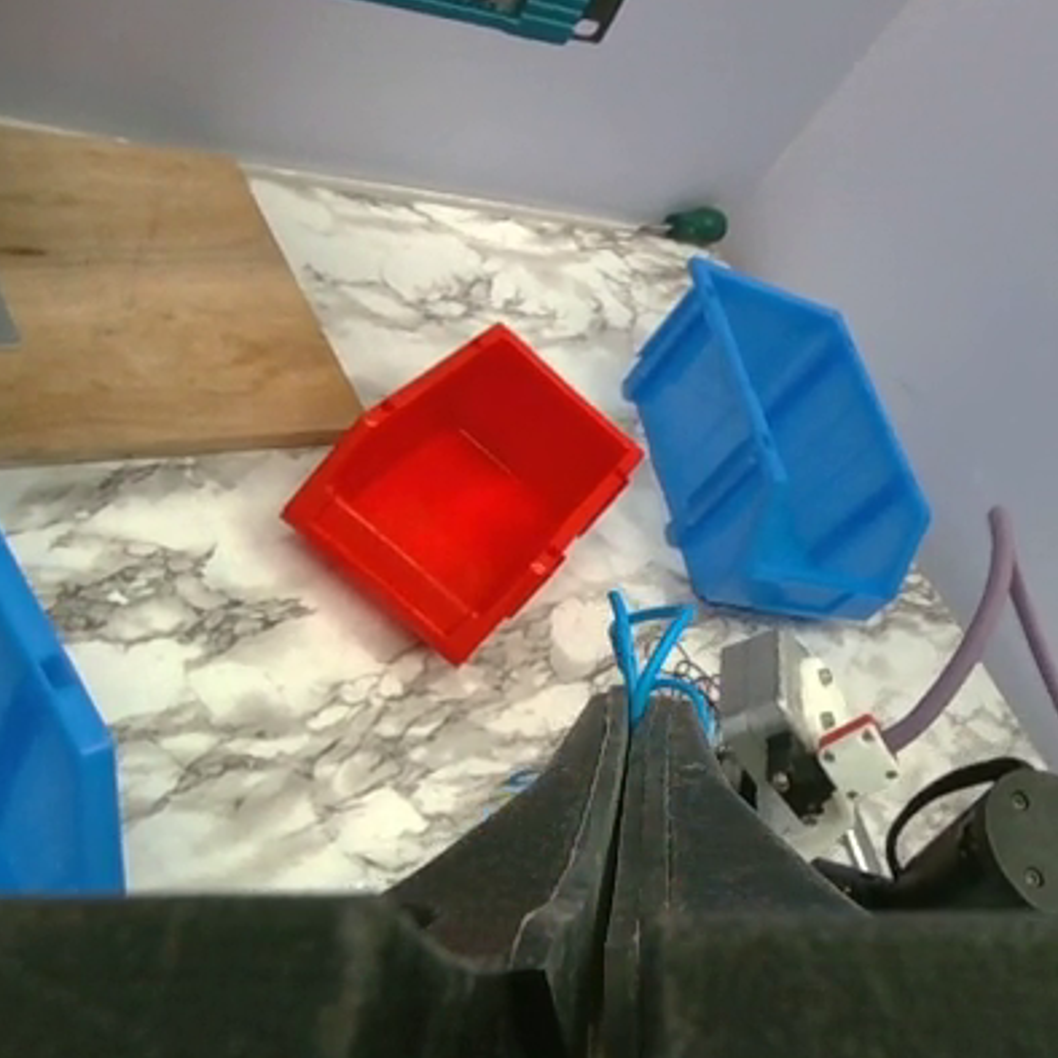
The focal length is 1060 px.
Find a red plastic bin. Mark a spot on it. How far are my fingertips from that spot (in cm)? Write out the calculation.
Where the fingertips would meet: at (644, 723), depth ≈ 14.9 cm
Red plastic bin: at (452, 498), depth ≈ 63.5 cm
Ahead = object depth - fingertip depth = 63.5 - 14.9 = 48.6 cm
Right of the fingertips ≈ -13.7 cm
Down from the fingertips ≈ -7.4 cm
Distance = sqrt(ahead^2 + right^2 + down^2) = sqrt(48.6^2 + (-13.7)^2 + (-7.4)^2) = 51.0 cm
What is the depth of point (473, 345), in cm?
60.9
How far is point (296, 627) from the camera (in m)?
0.529
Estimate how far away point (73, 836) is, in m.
0.348
